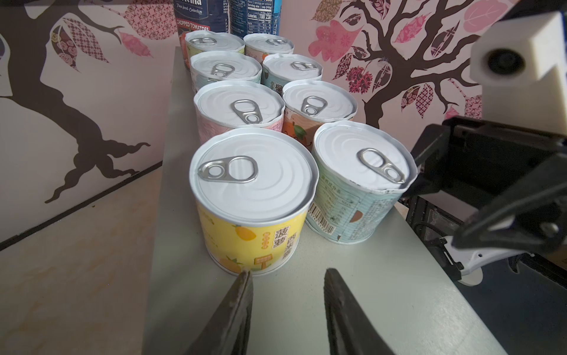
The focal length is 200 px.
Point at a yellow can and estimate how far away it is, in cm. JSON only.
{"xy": [252, 200], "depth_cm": 10.2}
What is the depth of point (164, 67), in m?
0.564
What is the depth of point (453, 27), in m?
0.468
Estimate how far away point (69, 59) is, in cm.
40.9
